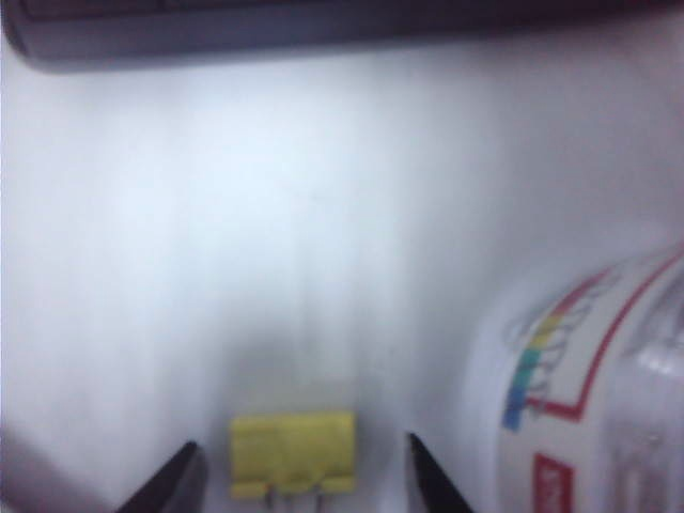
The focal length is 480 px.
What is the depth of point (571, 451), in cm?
7.5
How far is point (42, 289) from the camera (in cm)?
11.0
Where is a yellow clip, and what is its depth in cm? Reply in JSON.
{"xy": [291, 453], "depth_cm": 9.8}
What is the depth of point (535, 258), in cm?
12.3
